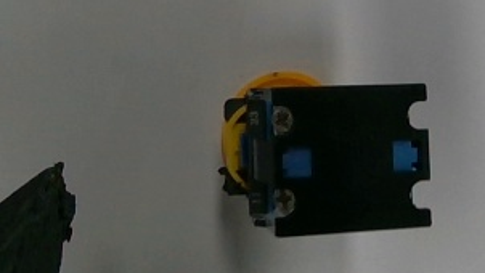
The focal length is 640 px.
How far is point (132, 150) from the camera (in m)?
0.189
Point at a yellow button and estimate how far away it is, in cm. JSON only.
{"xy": [347, 158], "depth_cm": 12.3}
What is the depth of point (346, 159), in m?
0.123
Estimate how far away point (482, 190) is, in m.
0.206
